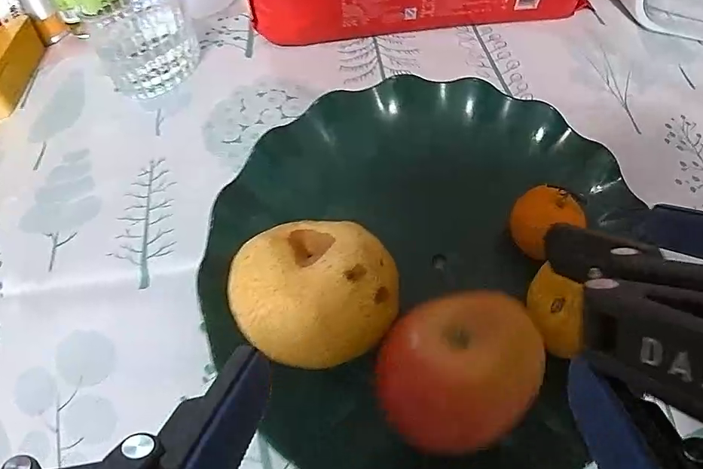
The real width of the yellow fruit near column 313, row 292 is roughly 70 mm.
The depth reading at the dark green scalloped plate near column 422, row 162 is 269 mm.
